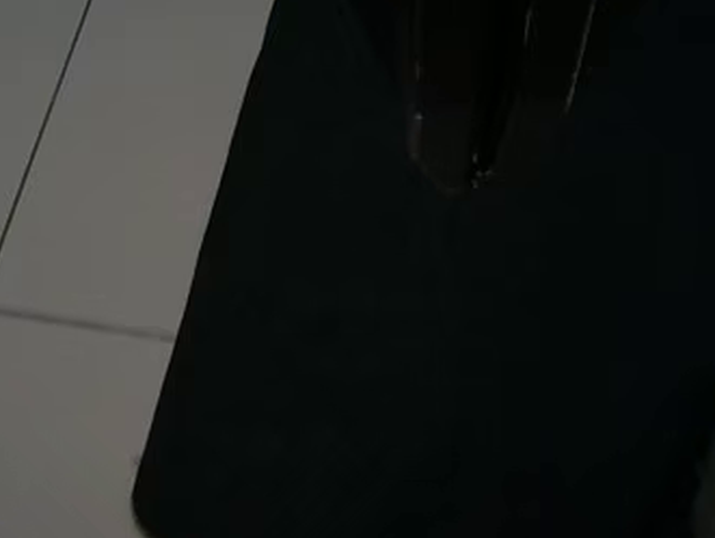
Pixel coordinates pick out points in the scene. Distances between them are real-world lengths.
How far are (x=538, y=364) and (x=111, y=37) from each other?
0.53 m

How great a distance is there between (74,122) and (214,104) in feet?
0.47

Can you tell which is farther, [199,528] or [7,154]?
[7,154]

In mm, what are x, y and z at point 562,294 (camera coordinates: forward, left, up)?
(645, -156, -20)

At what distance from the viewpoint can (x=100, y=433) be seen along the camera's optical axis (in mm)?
697

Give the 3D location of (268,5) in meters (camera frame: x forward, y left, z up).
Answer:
(0.823, 0.084, 0.252)

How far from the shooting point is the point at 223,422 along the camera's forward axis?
66.7 cm

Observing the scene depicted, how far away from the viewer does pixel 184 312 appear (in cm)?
71.7

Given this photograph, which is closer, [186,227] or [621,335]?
[621,335]

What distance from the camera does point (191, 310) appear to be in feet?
2.34

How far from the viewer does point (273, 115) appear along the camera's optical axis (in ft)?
2.50

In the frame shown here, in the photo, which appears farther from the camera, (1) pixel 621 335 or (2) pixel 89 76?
(2) pixel 89 76

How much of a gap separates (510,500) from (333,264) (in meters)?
0.23

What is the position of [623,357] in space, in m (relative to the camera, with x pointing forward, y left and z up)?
(0.618, -0.195, -0.065)

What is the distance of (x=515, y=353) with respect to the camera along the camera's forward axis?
0.64m

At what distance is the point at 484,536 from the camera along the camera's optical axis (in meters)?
0.59

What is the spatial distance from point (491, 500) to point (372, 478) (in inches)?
3.45

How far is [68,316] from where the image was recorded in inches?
29.47

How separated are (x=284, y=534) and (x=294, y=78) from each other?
39.1cm

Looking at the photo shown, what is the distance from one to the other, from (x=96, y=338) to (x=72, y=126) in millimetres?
222

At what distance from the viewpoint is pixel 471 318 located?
0.65m
